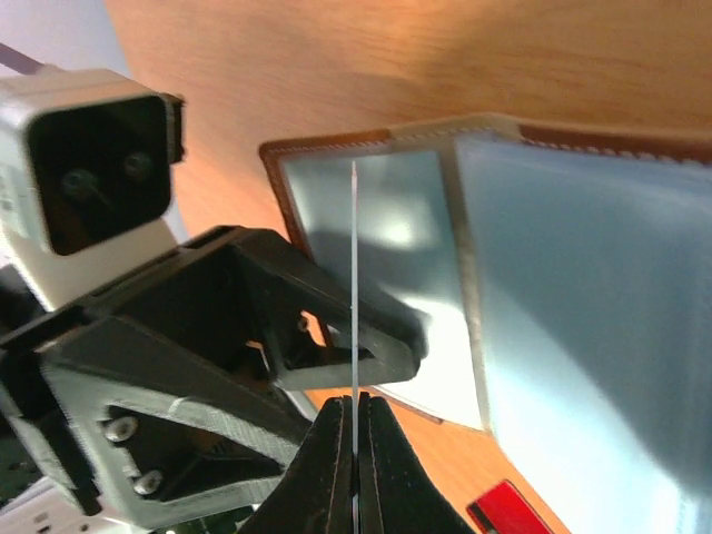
farther of point x=47, y=164 and point x=693, y=397:
point x=47, y=164
estimated depth of point x=521, y=31 (inches):
3.4
camera range to point x=531, y=119 (inches):
3.6
lens-to-point x=535, y=289 distance (inches):
4.1
